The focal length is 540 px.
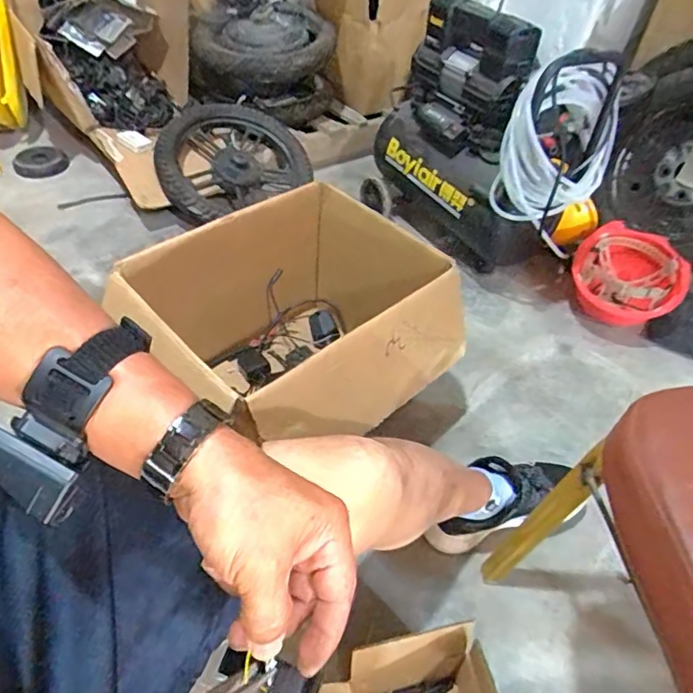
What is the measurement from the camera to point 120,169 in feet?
4.141

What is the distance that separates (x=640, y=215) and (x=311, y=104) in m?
0.943

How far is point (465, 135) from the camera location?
115.2cm

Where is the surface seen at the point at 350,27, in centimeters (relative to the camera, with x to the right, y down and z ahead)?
(1.1, -88.3, 149.0)

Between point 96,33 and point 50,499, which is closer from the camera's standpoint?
point 50,499

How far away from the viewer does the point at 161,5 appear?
4.590 feet

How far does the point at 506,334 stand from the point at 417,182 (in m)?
0.410

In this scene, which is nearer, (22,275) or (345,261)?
(22,275)

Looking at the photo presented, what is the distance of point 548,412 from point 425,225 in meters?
0.550

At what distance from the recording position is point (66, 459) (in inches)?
11.21

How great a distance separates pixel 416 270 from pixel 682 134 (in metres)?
0.885

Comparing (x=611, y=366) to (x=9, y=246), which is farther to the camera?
(x=611, y=366)

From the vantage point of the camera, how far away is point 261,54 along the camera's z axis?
1372 millimetres

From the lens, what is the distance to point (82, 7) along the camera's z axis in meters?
1.378

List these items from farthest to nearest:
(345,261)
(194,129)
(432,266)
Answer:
(194,129) → (345,261) → (432,266)

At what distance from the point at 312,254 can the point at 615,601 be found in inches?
29.80

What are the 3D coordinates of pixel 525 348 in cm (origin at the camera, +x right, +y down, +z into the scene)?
(37.0, 0.5, 111.6)

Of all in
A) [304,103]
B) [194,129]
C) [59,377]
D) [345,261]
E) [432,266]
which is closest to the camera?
[59,377]

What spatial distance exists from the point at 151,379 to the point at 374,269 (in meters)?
0.672

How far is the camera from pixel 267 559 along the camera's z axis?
0.859ft

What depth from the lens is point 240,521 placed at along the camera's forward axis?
266mm

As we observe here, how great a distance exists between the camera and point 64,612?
332mm

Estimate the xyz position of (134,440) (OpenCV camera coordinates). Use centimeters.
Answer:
(-11.0, 4.9, 27.8)
